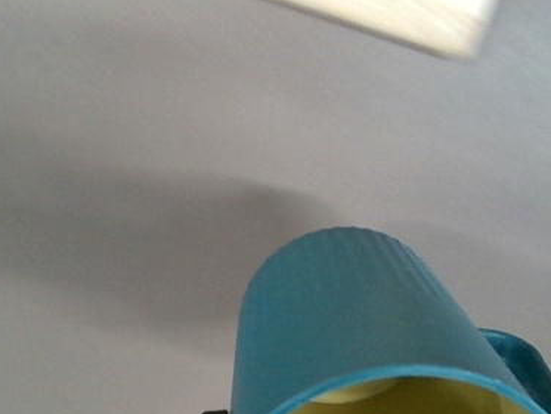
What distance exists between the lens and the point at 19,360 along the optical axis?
304 mm

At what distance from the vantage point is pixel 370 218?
282 millimetres

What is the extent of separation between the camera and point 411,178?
0.908 feet

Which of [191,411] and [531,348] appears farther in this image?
[191,411]

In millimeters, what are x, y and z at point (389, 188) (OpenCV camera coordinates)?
(55, -9, 278)

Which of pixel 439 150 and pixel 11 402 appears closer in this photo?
pixel 439 150

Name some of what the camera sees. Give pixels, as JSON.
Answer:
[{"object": "cup", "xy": [404, 386]}]

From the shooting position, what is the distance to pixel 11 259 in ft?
0.950

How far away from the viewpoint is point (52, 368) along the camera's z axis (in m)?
0.305

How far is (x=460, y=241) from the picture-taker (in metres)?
0.284

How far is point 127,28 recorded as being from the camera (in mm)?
261

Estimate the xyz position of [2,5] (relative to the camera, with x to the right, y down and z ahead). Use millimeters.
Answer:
(-123, -91, 260)

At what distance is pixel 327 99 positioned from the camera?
0.880ft

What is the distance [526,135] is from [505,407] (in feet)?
0.519

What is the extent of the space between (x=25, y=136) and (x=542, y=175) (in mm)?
249

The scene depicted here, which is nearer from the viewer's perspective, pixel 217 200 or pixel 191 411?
pixel 217 200

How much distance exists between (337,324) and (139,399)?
0.702 feet

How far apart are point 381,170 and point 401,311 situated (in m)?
0.149
